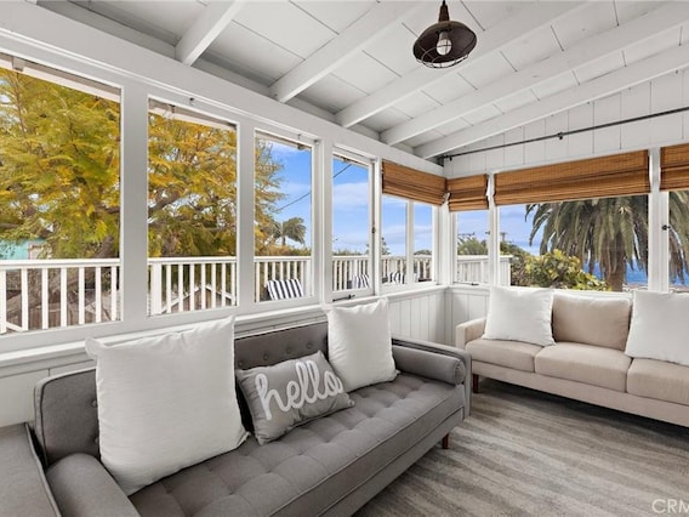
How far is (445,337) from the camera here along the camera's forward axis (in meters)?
4.38

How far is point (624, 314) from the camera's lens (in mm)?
2921

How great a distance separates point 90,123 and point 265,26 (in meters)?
1.53

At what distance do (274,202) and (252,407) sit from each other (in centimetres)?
211

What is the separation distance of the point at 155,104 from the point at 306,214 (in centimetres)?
139

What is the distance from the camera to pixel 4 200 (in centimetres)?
235

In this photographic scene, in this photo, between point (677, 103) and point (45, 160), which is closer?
point (45, 160)

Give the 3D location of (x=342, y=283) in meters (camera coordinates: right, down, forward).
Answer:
(-0.02, 0.34, 4.83)

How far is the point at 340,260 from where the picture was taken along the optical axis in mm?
4790

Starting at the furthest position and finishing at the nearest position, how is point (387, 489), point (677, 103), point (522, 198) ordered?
1. point (522, 198)
2. point (677, 103)
3. point (387, 489)

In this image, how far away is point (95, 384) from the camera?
1.44m

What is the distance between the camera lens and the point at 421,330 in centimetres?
399

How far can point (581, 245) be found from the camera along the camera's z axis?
140 inches

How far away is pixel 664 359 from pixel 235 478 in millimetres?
2930

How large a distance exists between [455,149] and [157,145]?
3.30 metres

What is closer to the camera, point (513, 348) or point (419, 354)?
point (419, 354)

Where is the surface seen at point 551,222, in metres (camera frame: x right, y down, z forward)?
(2.20, -0.38, 3.75)

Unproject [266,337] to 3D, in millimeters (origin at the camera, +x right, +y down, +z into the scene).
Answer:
(-456, 464, 2068)

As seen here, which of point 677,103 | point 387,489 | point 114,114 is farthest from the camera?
point 677,103

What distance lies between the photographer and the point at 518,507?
68.9 inches

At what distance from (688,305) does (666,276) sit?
0.69 metres

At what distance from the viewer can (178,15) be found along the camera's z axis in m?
1.91

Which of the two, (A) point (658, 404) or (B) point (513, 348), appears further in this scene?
(B) point (513, 348)
